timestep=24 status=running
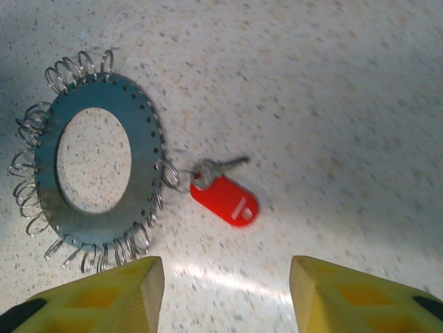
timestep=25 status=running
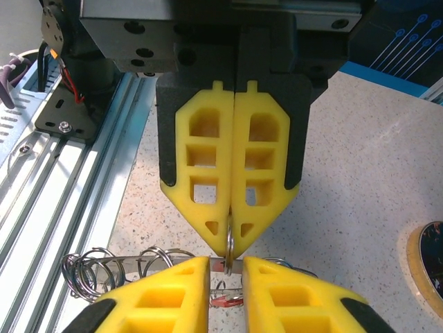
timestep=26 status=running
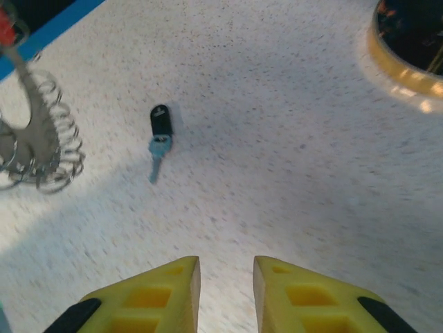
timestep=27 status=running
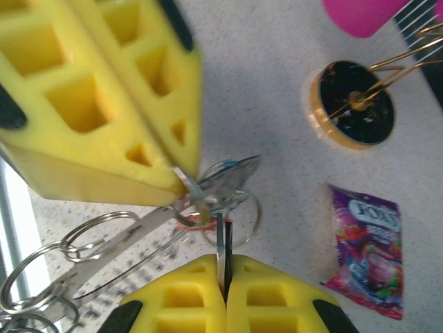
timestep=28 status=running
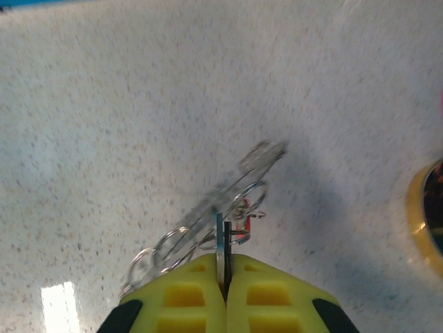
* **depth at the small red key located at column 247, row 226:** 11 in
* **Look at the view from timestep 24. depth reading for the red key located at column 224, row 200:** 7 in
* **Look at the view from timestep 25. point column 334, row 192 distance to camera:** 16 in
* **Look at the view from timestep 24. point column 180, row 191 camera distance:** 7 in
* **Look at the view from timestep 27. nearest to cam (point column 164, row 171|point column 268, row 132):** Point column 164, row 171
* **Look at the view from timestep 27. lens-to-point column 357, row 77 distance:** 18 in
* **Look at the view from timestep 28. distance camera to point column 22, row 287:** 9 in
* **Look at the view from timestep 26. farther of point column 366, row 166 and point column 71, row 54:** Point column 71, row 54
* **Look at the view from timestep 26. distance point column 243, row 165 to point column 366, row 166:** 4 in
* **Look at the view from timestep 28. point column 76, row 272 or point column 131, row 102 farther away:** Point column 131, row 102
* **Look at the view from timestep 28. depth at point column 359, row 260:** 11 in
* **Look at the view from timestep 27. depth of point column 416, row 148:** 19 in
